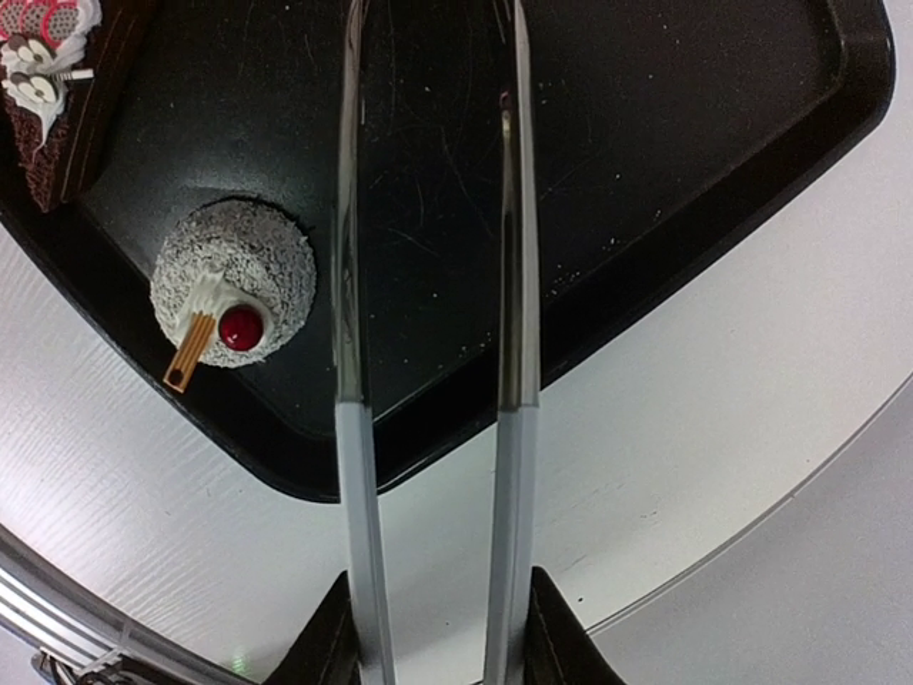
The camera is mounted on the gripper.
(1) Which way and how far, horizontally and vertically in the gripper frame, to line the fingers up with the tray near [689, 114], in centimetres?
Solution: right 9.7 cm; up 9.6 cm
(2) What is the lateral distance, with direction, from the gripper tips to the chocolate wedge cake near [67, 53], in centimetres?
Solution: left 10.0 cm
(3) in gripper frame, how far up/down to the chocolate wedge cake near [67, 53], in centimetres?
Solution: up 11.9 cm
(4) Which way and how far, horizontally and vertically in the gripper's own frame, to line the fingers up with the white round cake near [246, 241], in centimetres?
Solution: left 5.7 cm; up 5.6 cm
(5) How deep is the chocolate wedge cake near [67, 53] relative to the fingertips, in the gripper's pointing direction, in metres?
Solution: 0.053 m
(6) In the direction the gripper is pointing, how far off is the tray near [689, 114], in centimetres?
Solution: 12.3 cm
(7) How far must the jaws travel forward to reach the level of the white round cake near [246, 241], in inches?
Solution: 2.8 in
